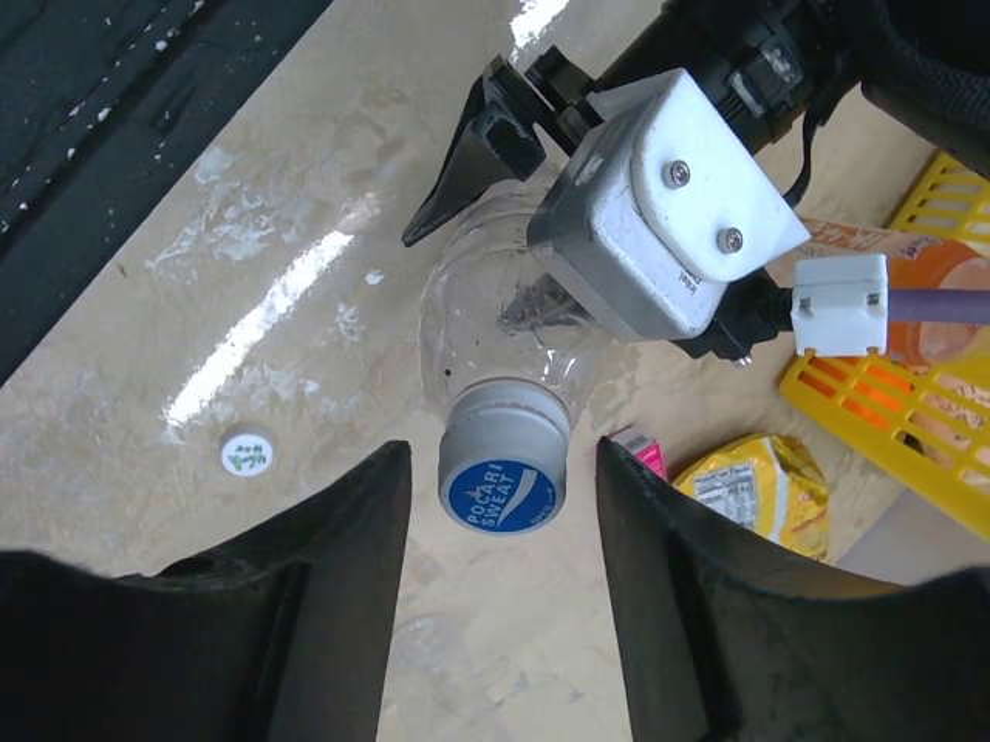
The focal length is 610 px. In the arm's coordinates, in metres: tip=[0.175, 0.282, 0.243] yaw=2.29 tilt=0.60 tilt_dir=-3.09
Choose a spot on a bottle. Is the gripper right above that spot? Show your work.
Bottle: pixel (511, 348)
Spot straight below the gripper: (501, 453)
Gap right in the image ≈ 0.009 m
Gap up in the image ≈ 0.020 m
Image right, in the arm's axes = (cos(yaw), sin(yaw)) = (cos(2.29), sin(2.29)) = (-0.659, 0.752)
Image up, in the arm's axes = (-sin(yaw), cos(yaw)) = (-0.752, -0.659)
Move = gap right × image right + gap up × image up = 0.009 × (-0.659, 0.752) + 0.020 × (-0.752, -0.659) = (-0.021, -0.006) m
Goal = tip + move = (0.175, 0.282) + (-0.021, -0.006) = (0.154, 0.276) m
Length of the move = √((-0.021)² + (-0.006)²) = 0.022 m
Lined up (within 0.02 m)? 0.022 ≥ 0.02, so no
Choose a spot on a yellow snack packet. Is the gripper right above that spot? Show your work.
Yellow snack packet: pixel (764, 483)
Spot straight below the gripper: (501, 453)
Gap right in the image ≈ 0.308 m
Gap up in the image ≈ -0.204 m
Image right, in the arm's axes = (cos(yaw), sin(yaw)) = (cos(2.29), sin(2.29)) = (-0.659, 0.752)
Image up, in the arm's axes = (-sin(yaw), cos(yaw)) = (-0.752, -0.659)
Move = gap right × image right + gap up × image up = 0.308 × (-0.659, 0.752) + (-0.204) × (-0.752, -0.659) = (-0.050, 0.366) m
Goal = tip + move = (0.175, 0.282) + (-0.050, 0.366) = (0.125, 0.648) m
Length of the move = √((-0.050)² + 0.366²) = 0.369 m
Lined up (within 0.02 m)? 0.369 ≥ 0.02, so no
